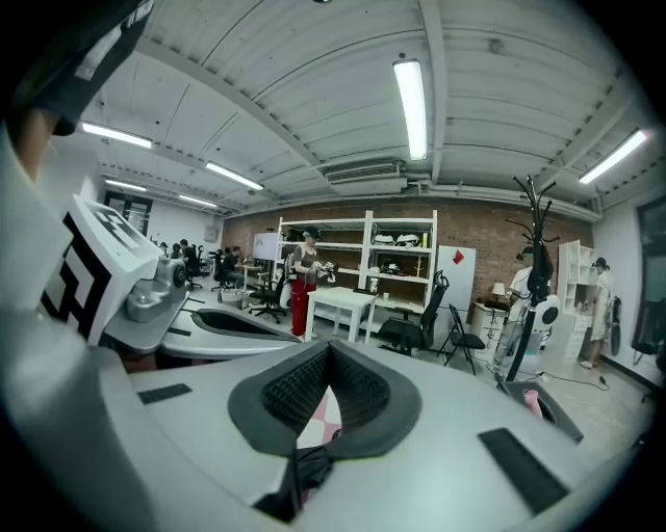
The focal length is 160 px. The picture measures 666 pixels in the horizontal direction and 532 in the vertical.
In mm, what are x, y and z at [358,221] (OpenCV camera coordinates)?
(424, -698, 2545)

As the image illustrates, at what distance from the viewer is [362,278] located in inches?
96.98

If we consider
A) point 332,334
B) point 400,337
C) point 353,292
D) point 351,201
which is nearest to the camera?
point 400,337

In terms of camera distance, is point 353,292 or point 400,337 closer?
point 400,337

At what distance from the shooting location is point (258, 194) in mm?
3727

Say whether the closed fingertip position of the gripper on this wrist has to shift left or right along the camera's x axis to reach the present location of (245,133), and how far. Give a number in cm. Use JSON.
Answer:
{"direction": "left", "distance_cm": 132.9}

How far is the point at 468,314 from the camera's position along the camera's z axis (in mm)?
2175

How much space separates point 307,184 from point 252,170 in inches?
50.49

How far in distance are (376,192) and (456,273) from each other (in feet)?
6.712

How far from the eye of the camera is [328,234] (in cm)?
348.6

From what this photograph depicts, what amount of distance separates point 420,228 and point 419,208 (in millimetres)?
540

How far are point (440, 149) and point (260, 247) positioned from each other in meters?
4.329

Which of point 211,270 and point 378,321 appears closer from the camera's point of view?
point 378,321

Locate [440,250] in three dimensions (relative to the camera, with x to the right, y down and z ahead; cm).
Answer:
(151.3, -18.1, 195.9)

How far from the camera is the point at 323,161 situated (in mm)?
2582

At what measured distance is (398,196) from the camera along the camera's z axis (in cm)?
276.5

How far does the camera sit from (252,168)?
2849mm

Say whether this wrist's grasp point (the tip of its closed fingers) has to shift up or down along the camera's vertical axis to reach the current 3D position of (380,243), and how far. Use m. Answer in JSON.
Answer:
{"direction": "up", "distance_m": 0.374}

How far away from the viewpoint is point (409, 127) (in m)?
1.191

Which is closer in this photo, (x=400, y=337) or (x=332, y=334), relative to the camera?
(x=400, y=337)

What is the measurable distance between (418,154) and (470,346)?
2.326m

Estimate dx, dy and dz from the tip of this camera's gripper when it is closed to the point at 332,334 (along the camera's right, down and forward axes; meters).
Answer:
(0.000, 1.078, 2.296)

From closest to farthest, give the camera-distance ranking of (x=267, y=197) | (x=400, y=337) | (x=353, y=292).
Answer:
(x=400, y=337) < (x=353, y=292) < (x=267, y=197)

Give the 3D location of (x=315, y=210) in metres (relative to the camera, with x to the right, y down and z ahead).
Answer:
(-0.421, -1.318, 3.749)

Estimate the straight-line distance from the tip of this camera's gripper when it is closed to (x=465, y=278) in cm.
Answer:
249.5

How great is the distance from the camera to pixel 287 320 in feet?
8.912

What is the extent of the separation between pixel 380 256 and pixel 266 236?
2886mm
